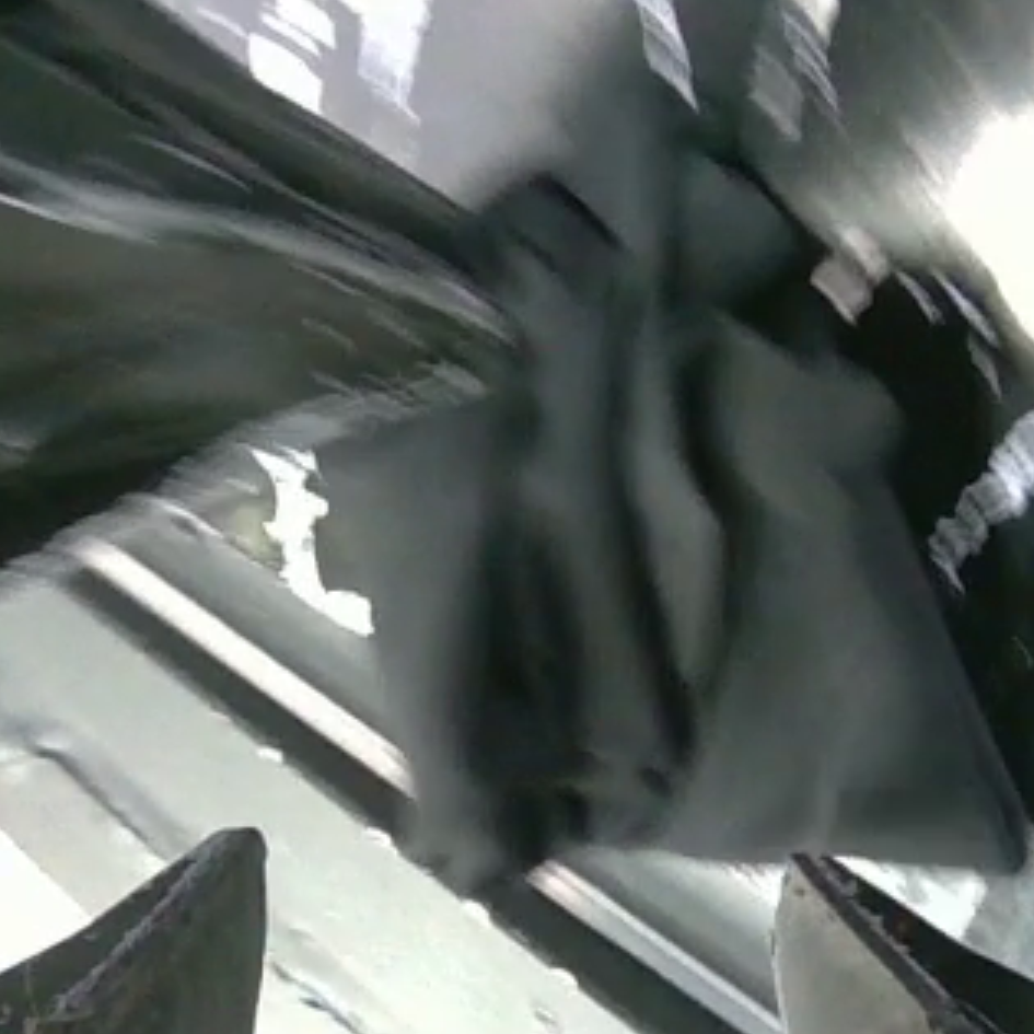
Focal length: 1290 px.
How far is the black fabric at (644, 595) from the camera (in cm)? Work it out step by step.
Real size ≈ 9.2 cm
Edges: (516, 187), (726, 857)
Size in the image = sqrt((726 - 516)^2 + (857 - 187)^2) = 702 px
Depth = focal length * real size / size in the image = 1290 * 9.2 / 702 = 16.9 cm
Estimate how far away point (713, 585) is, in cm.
15.9
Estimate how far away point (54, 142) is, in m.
0.106
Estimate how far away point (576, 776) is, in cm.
17.7
